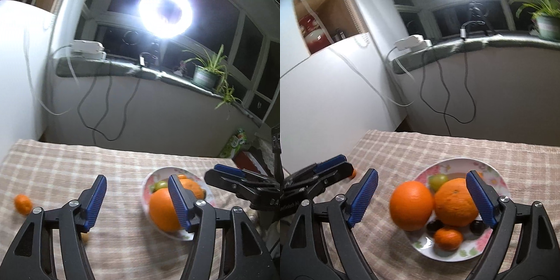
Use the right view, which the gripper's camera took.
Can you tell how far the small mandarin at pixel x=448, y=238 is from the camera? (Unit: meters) 0.132 m
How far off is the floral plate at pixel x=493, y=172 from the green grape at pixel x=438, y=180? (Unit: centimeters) 9.5 cm
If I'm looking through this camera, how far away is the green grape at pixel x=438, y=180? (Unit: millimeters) 216 mm
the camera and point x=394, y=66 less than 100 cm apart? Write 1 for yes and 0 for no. 1
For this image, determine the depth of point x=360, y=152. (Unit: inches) 16.7 in
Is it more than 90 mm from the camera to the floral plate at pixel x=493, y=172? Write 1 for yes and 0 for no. 1
